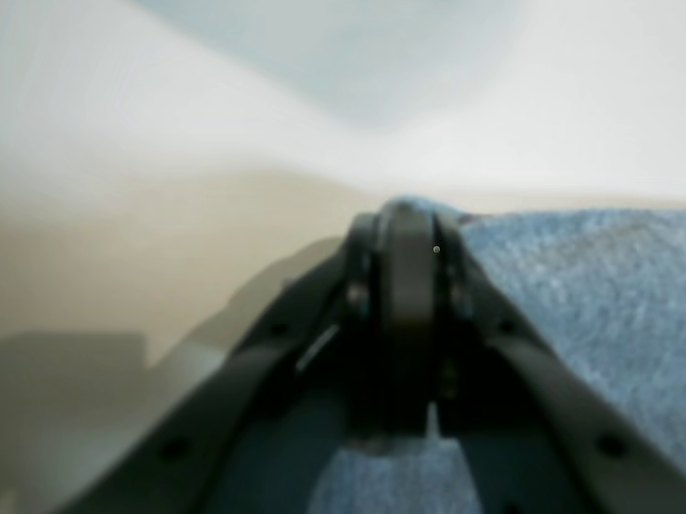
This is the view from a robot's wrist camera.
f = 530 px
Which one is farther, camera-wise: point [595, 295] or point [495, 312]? point [595, 295]
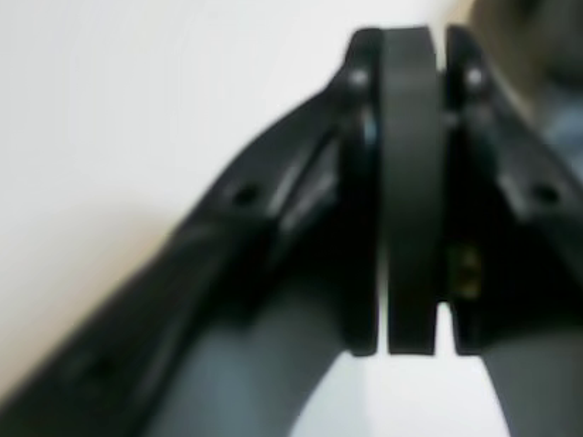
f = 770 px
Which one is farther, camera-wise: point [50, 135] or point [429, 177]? point [50, 135]
